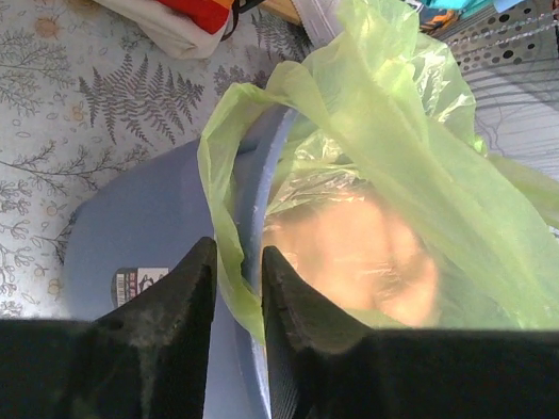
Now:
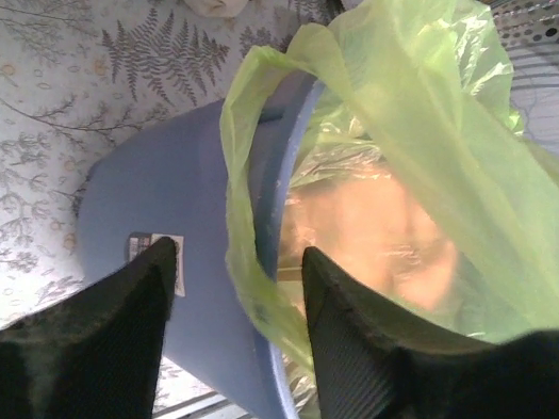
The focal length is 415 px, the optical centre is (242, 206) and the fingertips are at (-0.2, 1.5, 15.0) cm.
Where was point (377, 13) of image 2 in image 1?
[346, 50]
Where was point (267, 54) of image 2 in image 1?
[247, 91]
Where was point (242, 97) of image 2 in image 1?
[219, 130]
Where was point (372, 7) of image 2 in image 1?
[341, 45]
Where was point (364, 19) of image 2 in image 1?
[335, 55]
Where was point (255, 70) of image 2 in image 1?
[234, 106]
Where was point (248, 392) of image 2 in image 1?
out of view
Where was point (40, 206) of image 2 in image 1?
[23, 253]
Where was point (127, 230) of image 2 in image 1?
[114, 267]
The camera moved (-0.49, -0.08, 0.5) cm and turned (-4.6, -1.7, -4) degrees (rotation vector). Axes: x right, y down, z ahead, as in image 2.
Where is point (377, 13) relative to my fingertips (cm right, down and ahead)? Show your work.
Same point in image 1: (346, 50)
Lens distortion: too large to triangulate
Depth ≈ 15.1 cm
Right of the camera = (x - centre x) * depth / focal length = (377 - 242) * 15.1 / 415 = 4.9 cm
Down from the camera = (y - centre y) * depth / focal length = (13 - 206) * 15.1 / 415 = -7.0 cm
Offset = (right, down, depth) - fingertips = (4.9, -7.0, 15.1) - (-0.2, 1.5, 15.0) = (5.1, -8.5, 0.1) cm
If I closed now, would that point be between the fingertips? no
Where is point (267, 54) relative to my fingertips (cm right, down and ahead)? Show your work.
Same point in image 1: (247, 91)
Lens distortion: too large to triangulate
Depth ≈ 17.0 cm
Right of the camera = (x - centre x) * depth / focal length = (267 - 242) * 17.0 / 415 = 1.0 cm
Down from the camera = (y - centre y) * depth / focal length = (54 - 206) * 17.0 / 415 = -6.2 cm
Offset = (right, down, depth) - fingertips = (1.0, -6.2, 17.0) - (-0.2, 1.5, 15.0) = (1.2, -7.7, 2.0) cm
If I closed now, would that point be between the fingertips? no
